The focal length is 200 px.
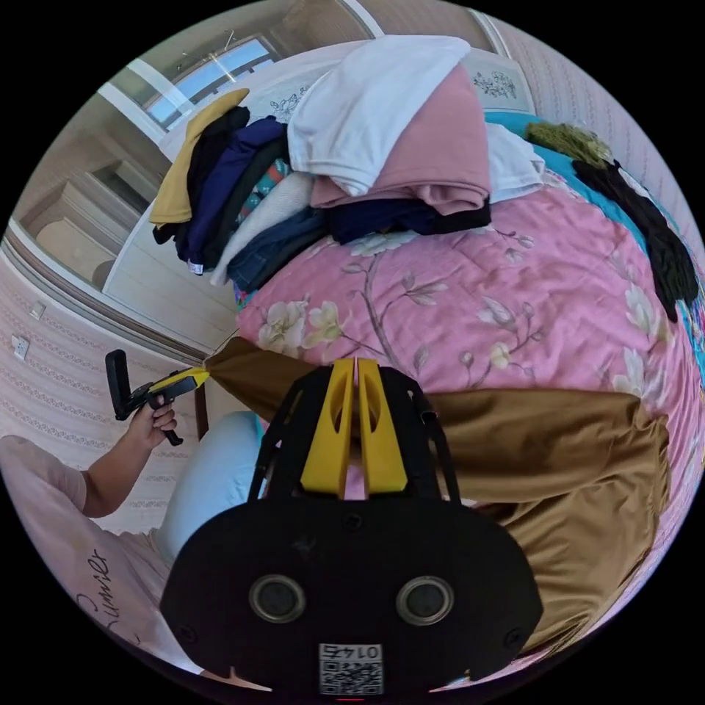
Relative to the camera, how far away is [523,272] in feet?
0.684

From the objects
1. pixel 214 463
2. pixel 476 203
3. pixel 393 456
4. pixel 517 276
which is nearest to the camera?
pixel 393 456

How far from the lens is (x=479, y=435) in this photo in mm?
177

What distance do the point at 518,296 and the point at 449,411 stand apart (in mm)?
175

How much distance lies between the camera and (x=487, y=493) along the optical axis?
0.500 ft

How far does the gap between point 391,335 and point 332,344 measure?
0.081 metres

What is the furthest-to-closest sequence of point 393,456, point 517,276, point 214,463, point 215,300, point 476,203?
point 215,300 → point 214,463 → point 517,276 → point 476,203 → point 393,456

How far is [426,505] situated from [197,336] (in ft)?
5.663

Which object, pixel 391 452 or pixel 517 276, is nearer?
pixel 391 452

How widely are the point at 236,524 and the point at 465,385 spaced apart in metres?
0.221

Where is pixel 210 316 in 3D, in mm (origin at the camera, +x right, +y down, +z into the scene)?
(-999, -301, 1236)

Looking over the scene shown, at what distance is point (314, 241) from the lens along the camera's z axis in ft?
1.270

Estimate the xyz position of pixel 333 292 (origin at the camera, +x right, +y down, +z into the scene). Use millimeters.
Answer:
(-29, -103, 307)

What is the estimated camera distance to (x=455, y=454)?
0.182 meters

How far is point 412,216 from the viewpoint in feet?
0.808

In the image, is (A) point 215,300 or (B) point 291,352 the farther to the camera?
(A) point 215,300

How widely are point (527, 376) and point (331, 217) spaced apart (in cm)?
35.8

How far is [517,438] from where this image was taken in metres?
0.161

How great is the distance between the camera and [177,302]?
1.001 m

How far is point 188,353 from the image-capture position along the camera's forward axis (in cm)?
132.6

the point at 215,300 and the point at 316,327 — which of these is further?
the point at 215,300

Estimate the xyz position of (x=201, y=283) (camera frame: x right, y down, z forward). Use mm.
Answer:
(-924, -469, 1017)

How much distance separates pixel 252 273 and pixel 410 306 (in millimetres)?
357
